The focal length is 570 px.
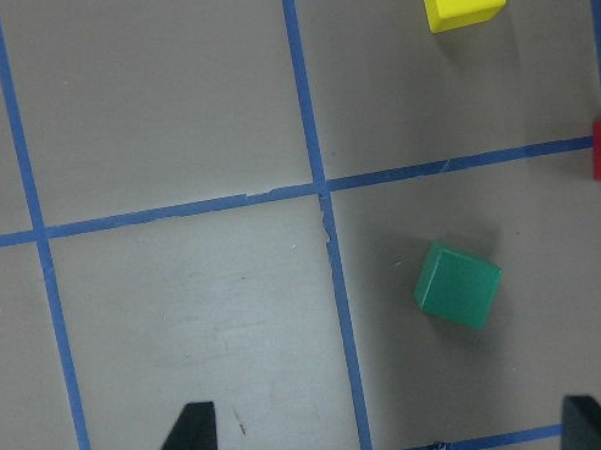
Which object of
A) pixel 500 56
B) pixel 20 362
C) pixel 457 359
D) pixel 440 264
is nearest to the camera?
pixel 440 264

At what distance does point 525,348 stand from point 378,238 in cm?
15.7

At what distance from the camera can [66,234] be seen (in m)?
0.49

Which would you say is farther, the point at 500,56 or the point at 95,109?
the point at 95,109

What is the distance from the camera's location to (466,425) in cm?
48.3

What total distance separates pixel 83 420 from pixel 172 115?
10.83 inches

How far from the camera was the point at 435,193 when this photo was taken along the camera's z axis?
1.520 ft

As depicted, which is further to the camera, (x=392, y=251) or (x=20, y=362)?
(x=20, y=362)

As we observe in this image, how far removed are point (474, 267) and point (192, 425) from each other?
1.053 ft

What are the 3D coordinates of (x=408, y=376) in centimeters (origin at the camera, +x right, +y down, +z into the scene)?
(9.2, 12.9, 48.2)

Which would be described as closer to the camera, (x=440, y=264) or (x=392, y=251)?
(x=440, y=264)

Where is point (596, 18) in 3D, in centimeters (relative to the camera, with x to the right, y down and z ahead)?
(23.9, -16.7, 43.7)

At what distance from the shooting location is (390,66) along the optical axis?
1.493 feet

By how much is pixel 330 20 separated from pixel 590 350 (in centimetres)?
35.2

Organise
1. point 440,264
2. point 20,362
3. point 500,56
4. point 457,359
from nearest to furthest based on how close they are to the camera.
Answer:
point 440,264
point 500,56
point 457,359
point 20,362

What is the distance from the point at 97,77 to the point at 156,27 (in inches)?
2.54

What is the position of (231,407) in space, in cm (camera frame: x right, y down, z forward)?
(-5.9, 15.8, 49.8)

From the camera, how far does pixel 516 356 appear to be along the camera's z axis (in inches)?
18.62

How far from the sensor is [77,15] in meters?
0.47

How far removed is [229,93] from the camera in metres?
0.47

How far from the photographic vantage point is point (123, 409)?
506mm

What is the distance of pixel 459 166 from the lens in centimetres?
45.9

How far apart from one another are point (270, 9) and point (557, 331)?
35.9 cm
